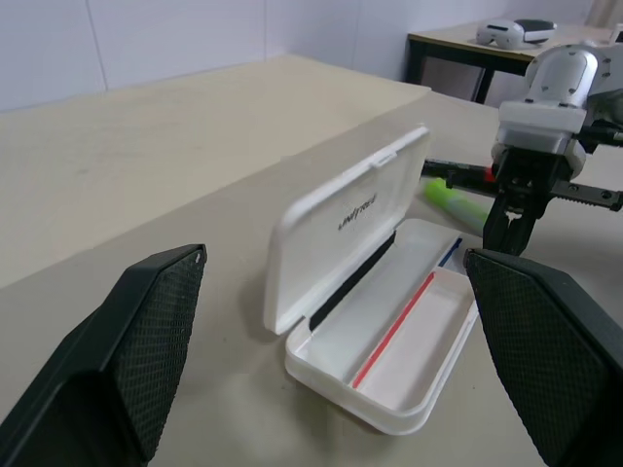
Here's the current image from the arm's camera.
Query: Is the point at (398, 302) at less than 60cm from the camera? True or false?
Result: True.
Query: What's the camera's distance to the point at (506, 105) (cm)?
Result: Close to 27cm.
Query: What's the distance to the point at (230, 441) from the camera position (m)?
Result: It's 0.19m away.
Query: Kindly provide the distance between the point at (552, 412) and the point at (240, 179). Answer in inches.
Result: 15in or so.
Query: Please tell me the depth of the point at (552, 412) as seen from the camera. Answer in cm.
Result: Depth: 7cm.
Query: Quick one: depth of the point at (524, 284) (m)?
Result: It's roughly 0.08m from the lens.
